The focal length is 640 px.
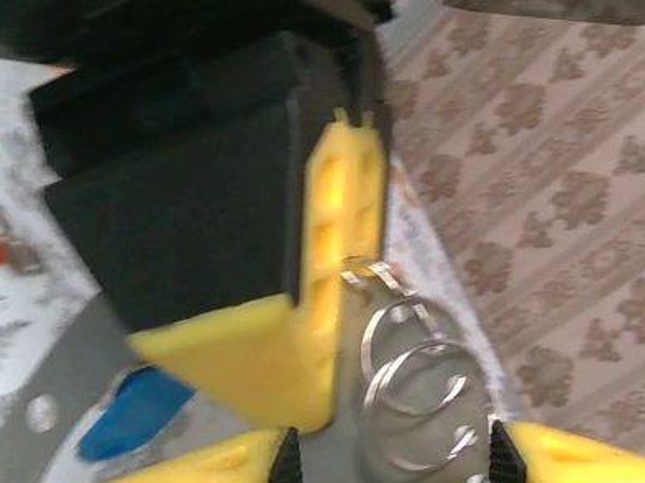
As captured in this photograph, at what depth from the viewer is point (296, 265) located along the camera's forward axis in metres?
0.113

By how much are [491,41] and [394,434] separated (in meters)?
0.752

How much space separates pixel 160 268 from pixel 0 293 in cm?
29.0

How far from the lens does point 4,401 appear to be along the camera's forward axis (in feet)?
1.108

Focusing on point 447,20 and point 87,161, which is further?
point 447,20

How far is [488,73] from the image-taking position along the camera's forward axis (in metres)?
0.789

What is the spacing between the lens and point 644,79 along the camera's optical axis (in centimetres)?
64.1

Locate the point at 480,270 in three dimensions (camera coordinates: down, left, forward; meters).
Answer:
(0.034, -0.189, 0.757)

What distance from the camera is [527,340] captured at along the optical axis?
69.9cm

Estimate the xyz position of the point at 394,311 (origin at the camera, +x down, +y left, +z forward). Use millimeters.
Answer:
(14, -15, 131)

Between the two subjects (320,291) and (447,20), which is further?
(447,20)

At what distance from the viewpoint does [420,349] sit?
128mm

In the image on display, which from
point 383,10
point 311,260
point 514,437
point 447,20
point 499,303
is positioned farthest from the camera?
point 447,20

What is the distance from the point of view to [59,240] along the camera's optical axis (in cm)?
41.6

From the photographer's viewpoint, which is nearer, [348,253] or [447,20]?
[348,253]

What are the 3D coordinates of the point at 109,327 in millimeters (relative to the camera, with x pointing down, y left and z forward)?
(21, 51, 162)

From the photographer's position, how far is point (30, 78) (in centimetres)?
48.4

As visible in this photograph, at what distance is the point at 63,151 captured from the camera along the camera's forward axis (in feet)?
0.439

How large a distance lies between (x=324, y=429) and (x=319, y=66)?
0.244ft

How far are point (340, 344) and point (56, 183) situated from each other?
2.55 inches

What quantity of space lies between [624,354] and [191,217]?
61.0 centimetres

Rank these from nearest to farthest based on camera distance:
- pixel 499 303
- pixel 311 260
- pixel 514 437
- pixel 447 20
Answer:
pixel 514 437 < pixel 311 260 < pixel 499 303 < pixel 447 20

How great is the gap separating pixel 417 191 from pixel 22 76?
50.3 centimetres
